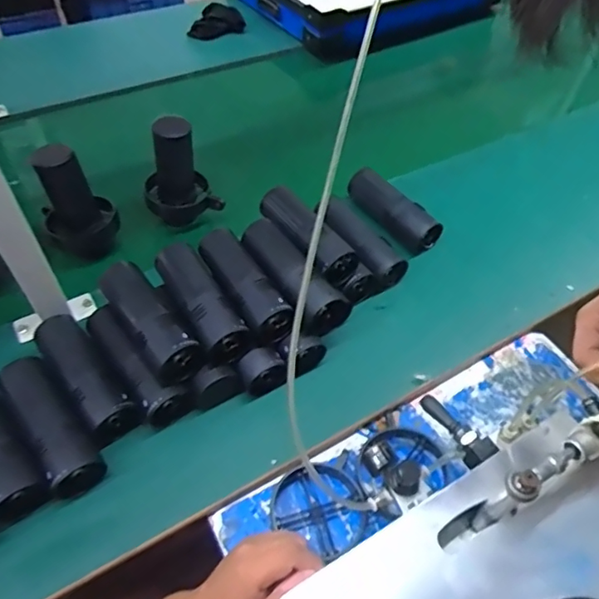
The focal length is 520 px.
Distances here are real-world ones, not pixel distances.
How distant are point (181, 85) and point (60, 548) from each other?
92.3 cm

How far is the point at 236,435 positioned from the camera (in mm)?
618

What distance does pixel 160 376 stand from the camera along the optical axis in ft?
1.88

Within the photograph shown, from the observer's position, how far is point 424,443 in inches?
23.56

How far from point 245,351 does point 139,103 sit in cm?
72.0

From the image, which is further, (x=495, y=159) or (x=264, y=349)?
(x=495, y=159)

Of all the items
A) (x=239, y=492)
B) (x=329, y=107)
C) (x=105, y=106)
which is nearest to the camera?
(x=239, y=492)

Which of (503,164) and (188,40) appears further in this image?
(188,40)

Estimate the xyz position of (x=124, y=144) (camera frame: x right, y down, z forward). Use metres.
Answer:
(-0.385, -0.340, 1.138)

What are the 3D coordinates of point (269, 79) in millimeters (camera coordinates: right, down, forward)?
(-69, -509, 1197)

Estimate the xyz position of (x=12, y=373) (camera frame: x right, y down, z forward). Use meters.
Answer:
(-0.321, 0.083, 0.580)

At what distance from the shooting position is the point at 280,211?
0.73 m

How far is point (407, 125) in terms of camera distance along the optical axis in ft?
3.96

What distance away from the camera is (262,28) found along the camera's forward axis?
1.23 m

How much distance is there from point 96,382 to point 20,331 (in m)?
0.17

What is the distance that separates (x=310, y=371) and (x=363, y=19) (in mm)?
900

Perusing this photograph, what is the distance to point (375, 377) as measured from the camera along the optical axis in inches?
25.56

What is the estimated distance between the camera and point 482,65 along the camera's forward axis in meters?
1.50

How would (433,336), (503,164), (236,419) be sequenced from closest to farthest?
(236,419) → (433,336) → (503,164)

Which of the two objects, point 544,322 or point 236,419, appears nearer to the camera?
point 236,419

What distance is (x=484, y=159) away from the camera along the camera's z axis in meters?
0.89

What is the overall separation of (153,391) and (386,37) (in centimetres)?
114.3

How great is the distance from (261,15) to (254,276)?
0.89 m
